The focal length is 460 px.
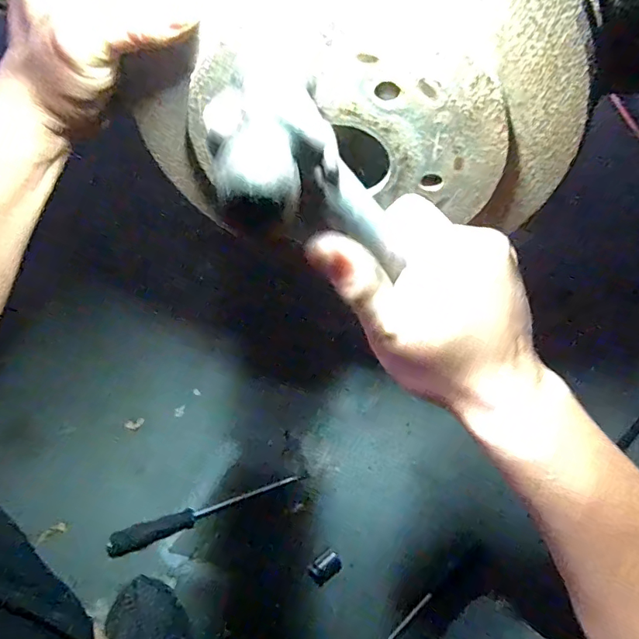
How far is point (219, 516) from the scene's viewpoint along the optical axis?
2.172ft

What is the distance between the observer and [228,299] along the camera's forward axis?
780 mm

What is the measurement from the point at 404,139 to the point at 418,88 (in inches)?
1.25

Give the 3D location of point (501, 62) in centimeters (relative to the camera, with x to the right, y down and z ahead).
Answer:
(8.8, -12.3, 22.9)

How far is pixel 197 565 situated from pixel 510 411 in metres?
0.59

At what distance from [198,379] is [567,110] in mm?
640

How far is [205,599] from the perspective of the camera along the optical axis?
0.62 meters

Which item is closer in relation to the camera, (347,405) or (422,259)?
(422,259)

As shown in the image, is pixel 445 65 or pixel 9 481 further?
pixel 9 481

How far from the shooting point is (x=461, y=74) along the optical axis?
22.9 centimetres

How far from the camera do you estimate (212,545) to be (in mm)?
647

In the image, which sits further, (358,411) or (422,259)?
(358,411)

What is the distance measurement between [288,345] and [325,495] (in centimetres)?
24.6

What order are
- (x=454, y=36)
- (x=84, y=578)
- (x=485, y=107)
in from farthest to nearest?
(x=84, y=578) > (x=485, y=107) > (x=454, y=36)

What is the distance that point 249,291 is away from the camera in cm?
78.4

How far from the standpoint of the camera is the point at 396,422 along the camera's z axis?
28.29 inches

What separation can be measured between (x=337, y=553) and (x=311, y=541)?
42mm

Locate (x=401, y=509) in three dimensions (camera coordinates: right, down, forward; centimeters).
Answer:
(12.1, 28.1, 65.2)

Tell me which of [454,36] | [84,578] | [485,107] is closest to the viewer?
[454,36]

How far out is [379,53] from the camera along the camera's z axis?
9.01 inches

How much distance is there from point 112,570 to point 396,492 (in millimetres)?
423

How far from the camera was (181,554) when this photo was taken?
63.7cm

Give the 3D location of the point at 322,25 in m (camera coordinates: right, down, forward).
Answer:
(0.002, -0.136, 0.223)
